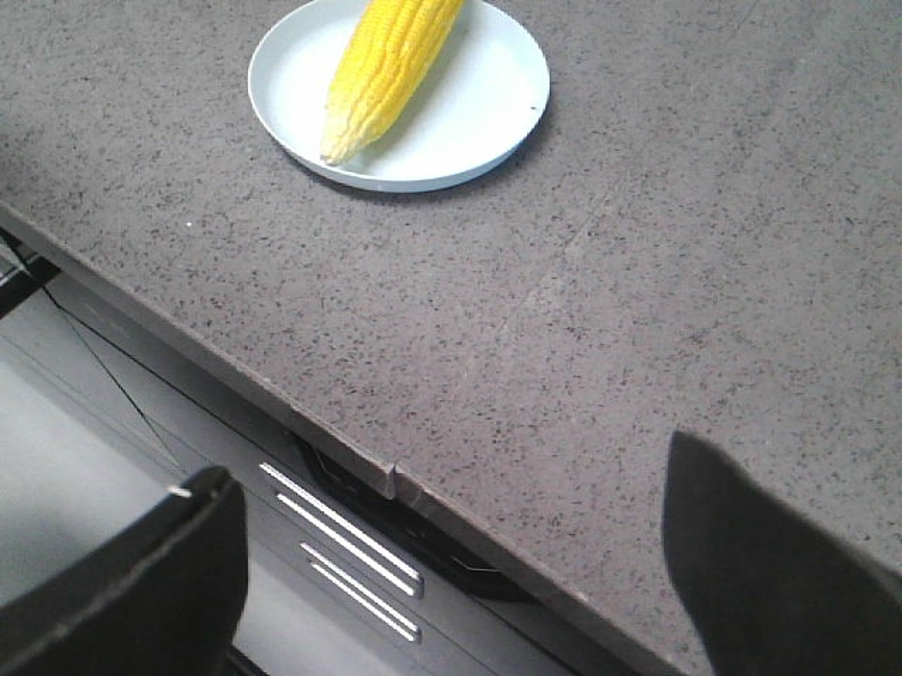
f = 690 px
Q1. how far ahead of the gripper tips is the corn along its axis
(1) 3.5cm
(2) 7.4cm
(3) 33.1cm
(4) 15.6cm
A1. 3

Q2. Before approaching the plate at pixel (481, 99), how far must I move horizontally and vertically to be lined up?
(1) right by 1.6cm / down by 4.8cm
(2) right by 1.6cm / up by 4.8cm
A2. 2

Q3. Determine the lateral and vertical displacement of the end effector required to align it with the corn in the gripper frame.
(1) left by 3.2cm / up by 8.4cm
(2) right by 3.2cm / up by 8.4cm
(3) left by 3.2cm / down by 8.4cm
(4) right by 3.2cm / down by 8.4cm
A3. 1

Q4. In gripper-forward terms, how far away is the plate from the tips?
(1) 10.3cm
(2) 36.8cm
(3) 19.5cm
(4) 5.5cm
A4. 2

